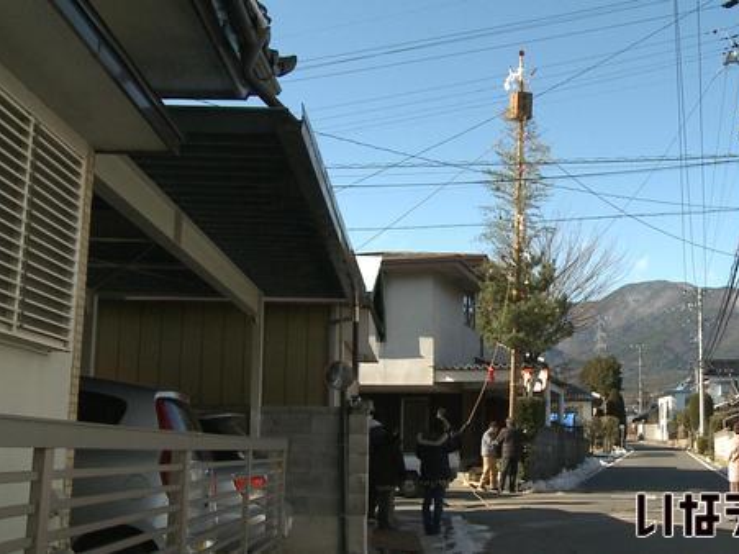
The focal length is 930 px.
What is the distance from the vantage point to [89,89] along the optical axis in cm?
490

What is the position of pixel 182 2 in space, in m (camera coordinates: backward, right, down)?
(-5.57, -1.11, -1.63)

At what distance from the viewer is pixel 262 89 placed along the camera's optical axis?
6.83m

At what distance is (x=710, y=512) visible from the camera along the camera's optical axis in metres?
11.7

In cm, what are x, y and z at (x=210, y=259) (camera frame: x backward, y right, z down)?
(-912, -154, -17)

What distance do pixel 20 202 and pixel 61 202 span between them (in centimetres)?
58

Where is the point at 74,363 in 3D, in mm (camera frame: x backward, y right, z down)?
(-5708, -1783, 521)

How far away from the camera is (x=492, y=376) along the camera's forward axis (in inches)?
987

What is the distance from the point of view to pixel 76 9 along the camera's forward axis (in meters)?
4.17

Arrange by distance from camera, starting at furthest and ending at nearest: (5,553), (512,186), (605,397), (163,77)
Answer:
(605,397)
(512,186)
(163,77)
(5,553)

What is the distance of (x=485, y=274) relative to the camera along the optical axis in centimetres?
2559

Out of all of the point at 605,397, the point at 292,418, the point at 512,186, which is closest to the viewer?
the point at 292,418

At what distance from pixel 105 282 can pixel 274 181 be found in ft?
16.5

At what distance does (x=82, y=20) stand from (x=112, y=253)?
6.07 meters

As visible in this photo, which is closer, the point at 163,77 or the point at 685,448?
the point at 163,77

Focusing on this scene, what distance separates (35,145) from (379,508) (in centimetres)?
973

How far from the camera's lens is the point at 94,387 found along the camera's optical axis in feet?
23.9

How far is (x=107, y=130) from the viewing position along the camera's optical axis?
5.50m

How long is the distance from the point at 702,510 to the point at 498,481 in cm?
965

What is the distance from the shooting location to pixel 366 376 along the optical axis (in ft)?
88.6

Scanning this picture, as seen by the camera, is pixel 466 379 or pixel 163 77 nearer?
pixel 163 77

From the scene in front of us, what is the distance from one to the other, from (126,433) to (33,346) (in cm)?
126

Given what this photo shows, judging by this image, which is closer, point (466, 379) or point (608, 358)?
point (466, 379)
